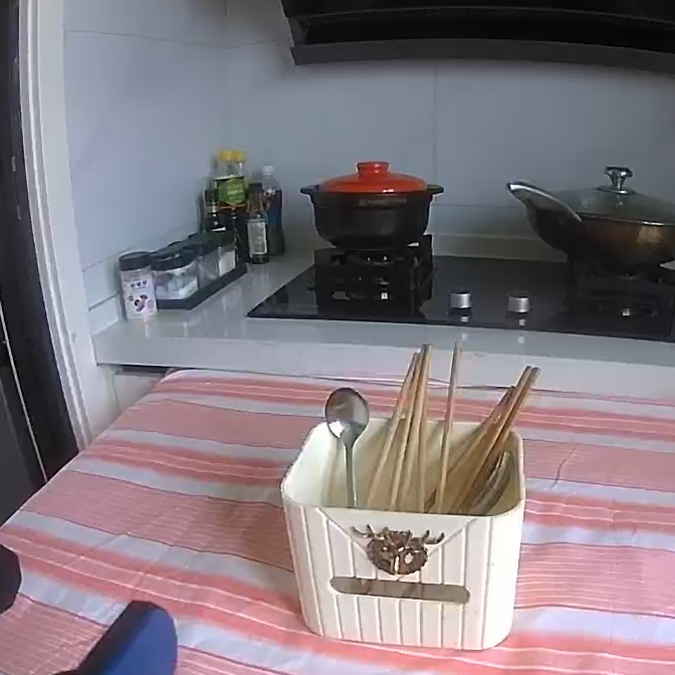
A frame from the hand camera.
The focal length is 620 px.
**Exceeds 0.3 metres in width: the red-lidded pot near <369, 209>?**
No

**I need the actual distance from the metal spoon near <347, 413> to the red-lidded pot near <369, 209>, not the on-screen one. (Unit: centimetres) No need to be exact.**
61 centimetres

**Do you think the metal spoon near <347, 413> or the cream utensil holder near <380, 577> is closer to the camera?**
The cream utensil holder

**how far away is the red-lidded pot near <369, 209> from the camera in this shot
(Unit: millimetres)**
984 millimetres

